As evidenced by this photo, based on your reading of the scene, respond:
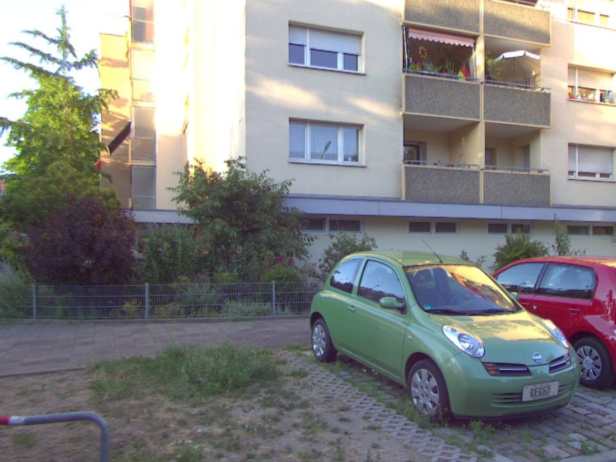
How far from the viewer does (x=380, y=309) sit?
5.84 meters

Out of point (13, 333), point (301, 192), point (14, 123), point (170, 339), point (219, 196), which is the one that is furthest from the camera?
point (14, 123)

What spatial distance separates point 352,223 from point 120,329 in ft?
28.4

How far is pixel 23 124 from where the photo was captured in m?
26.5

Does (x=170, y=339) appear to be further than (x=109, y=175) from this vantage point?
No

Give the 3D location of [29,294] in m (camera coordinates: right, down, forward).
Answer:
(-5.84, 1.30, 11.20)

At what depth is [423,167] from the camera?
16.6m

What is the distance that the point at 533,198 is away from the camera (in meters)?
17.8

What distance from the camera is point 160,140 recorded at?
25.2 meters

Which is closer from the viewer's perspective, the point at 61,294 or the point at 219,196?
the point at 61,294

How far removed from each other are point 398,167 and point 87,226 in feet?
31.4

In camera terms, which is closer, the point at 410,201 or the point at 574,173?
the point at 410,201

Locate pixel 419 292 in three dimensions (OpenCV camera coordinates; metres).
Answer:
(1.41, 0.75, 6.66)

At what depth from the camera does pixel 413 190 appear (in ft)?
53.8

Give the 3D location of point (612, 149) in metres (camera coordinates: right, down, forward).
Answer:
(11.43, -2.94, 19.78)

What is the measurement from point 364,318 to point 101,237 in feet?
23.1

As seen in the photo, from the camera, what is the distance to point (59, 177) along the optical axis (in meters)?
17.1

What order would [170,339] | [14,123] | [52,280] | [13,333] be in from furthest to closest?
[14,123], [52,280], [13,333], [170,339]

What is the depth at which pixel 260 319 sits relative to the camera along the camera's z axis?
1030 centimetres

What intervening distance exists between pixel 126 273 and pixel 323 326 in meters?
5.93

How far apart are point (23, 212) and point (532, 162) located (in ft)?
55.9

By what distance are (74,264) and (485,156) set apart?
12.6 metres

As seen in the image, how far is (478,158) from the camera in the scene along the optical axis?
17.5 metres
